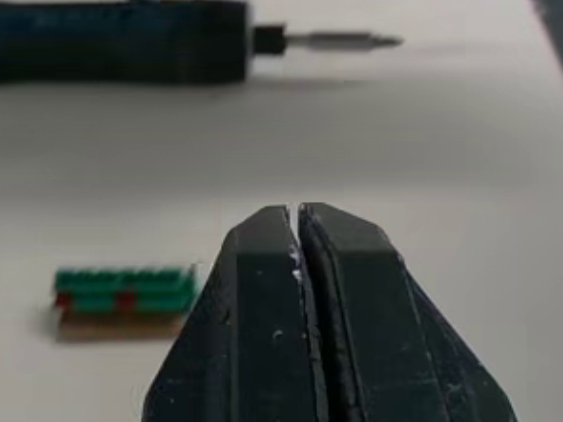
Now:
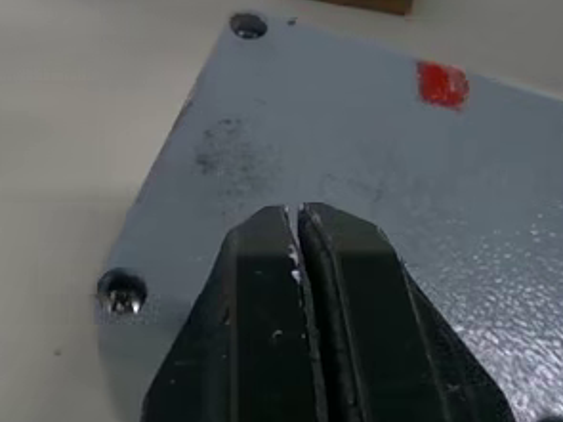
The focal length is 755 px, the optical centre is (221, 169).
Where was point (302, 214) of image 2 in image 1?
on the gripper
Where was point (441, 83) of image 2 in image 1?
out of view
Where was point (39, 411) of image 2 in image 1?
out of view
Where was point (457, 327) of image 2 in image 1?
on the gripper
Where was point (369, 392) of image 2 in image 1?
on the gripper
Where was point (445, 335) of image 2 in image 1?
on the gripper
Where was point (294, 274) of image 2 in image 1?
on the gripper
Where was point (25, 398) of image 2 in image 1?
out of view
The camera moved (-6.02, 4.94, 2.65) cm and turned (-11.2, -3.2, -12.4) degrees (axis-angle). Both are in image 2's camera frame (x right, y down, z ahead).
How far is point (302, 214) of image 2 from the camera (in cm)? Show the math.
Match in image 1: it moves with the camera, so can't triangulate
Depth ≈ 9.6 cm
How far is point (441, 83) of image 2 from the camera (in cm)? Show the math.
Match in image 1: out of view, so can't triangulate
Depth ≈ 13.5 cm
